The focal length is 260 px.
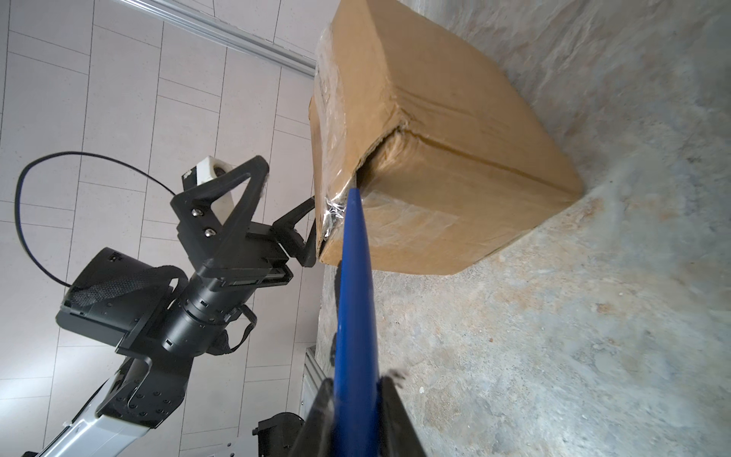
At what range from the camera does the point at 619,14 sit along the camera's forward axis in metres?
0.175

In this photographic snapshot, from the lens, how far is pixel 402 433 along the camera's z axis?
0.208ft

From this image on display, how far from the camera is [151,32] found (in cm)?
58.0

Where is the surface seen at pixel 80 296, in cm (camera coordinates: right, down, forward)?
(-22.4, 3.7, 21.2)

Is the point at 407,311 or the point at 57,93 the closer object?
the point at 407,311

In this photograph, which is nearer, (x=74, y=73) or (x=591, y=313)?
(x=591, y=313)

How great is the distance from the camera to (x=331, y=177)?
148mm

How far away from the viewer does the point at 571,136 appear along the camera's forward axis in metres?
0.192

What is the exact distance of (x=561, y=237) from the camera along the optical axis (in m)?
0.190

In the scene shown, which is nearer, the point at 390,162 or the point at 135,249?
the point at 390,162

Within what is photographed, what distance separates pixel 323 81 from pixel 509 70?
187 mm

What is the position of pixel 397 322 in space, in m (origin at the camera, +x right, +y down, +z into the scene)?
(0.065, 0.101, 0.365)

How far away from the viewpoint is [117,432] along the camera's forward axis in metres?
0.259

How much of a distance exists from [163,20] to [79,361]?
741 mm

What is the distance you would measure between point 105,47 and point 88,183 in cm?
27.5

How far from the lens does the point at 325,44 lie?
201 mm

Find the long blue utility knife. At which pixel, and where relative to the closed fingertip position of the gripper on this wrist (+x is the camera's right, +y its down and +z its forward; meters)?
[353,277], offset (0.002, -0.040, -0.003)

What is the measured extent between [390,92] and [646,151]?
0.164 metres
